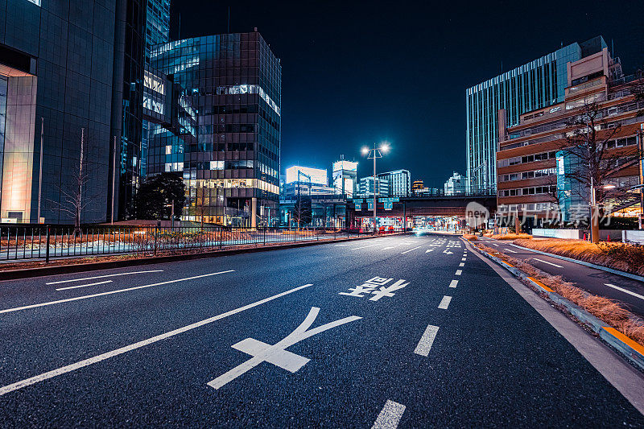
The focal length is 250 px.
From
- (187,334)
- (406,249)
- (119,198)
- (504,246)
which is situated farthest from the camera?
(119,198)

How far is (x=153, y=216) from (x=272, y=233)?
82.5ft

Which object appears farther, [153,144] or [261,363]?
[153,144]

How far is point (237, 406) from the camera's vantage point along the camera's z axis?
200 cm

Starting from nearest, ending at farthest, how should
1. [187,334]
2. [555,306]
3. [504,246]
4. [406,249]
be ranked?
[187,334], [555,306], [406,249], [504,246]

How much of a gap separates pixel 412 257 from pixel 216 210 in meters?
52.9

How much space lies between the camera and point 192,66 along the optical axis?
6278cm

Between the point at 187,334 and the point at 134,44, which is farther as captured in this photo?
the point at 134,44

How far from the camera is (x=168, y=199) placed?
40.6 meters

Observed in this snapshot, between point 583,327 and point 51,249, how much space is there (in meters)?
19.9

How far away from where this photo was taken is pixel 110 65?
34.7 meters

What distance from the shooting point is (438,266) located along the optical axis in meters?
9.89

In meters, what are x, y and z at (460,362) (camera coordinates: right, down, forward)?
(1.54, 1.64, 2.77)

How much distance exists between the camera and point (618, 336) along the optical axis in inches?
126

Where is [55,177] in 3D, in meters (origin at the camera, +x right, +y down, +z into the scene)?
(-30.93, -4.31, 29.06)

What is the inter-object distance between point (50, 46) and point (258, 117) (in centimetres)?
3455

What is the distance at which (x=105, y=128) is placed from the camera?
33.6 m

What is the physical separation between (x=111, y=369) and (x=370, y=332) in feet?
9.97

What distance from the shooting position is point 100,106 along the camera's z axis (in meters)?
33.1

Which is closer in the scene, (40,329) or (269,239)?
(40,329)

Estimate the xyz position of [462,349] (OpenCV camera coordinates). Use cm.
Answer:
(173, 166, 307)

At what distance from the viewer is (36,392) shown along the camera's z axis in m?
2.16

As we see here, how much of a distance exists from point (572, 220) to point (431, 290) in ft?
110
